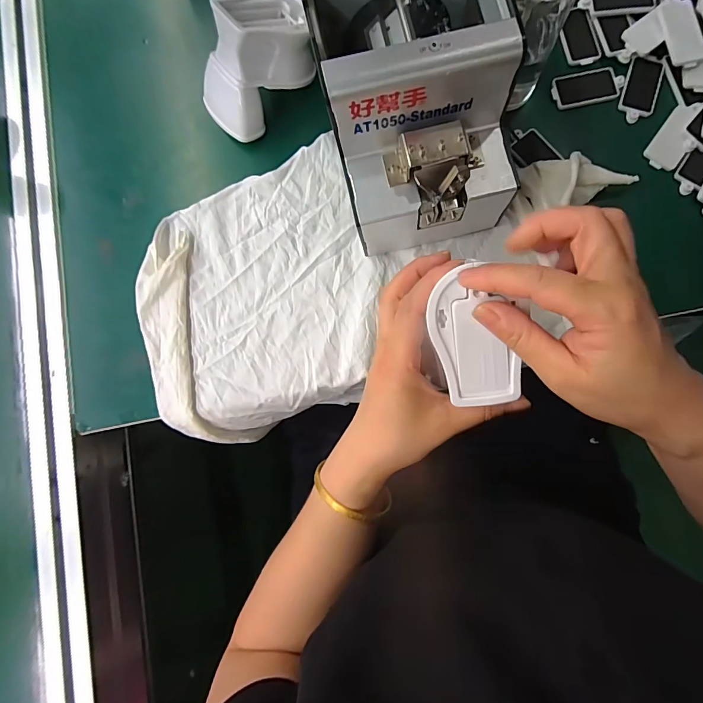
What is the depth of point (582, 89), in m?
0.38
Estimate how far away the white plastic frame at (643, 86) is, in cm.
37.5
